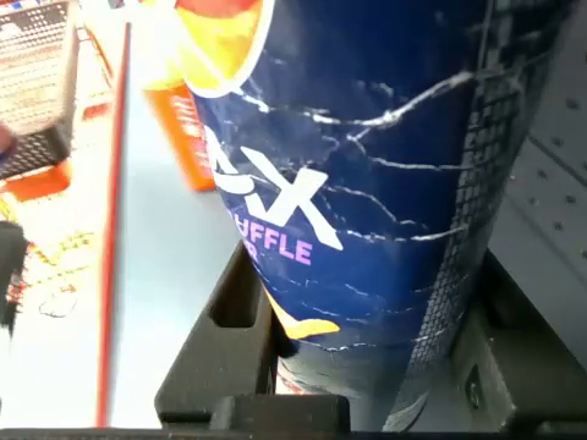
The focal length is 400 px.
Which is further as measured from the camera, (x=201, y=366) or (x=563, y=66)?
(x=563, y=66)

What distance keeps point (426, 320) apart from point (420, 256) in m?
0.019

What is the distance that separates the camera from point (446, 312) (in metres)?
0.077

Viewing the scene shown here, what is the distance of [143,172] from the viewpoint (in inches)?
16.10

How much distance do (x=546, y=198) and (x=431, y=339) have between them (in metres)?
0.212

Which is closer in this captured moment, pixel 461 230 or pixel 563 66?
pixel 461 230

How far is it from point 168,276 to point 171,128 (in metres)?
0.110

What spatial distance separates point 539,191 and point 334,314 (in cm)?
23.0

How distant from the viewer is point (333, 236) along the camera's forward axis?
63 mm

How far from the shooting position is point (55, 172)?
640 millimetres

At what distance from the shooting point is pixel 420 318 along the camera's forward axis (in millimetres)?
75

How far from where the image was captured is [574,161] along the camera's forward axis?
21.3 centimetres

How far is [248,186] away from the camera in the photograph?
0.064m

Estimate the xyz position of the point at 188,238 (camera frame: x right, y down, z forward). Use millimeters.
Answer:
(-84, 15, 336)

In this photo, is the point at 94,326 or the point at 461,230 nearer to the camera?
the point at 461,230

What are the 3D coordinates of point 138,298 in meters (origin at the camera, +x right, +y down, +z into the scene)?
(-0.112, 0.058, 0.304)

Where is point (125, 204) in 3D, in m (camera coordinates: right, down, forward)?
(-0.152, -0.014, 0.379)

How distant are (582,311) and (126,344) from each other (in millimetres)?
293

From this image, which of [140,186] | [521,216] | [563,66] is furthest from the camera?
[140,186]

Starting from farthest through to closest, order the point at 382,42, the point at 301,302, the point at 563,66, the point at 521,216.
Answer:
the point at 521,216 → the point at 563,66 → the point at 301,302 → the point at 382,42

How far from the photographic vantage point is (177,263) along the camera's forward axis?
32.0 cm

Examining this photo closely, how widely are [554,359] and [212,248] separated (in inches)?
10.85

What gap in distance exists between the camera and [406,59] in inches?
1.70
